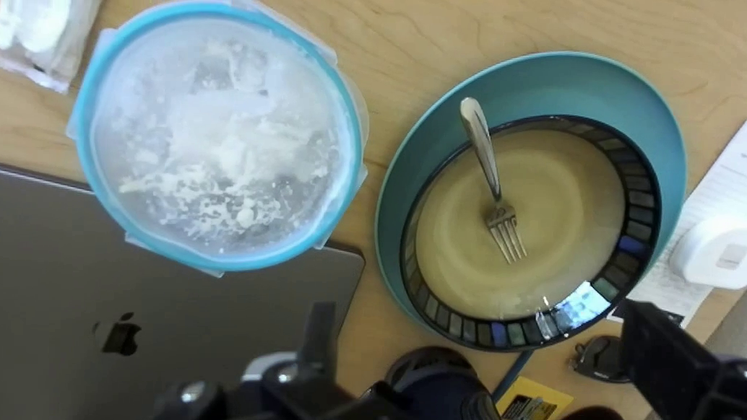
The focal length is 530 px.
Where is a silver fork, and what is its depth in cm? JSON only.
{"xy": [485, 156], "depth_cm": 35.9}
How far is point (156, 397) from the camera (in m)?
0.473
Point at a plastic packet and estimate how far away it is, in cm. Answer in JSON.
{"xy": [40, 37], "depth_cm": 32.5}
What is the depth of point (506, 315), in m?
0.461
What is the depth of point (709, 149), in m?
0.456
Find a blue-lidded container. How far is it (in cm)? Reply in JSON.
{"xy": [221, 137], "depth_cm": 31.6}
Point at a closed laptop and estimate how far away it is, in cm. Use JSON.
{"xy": [19, 302], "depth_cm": 40.8}
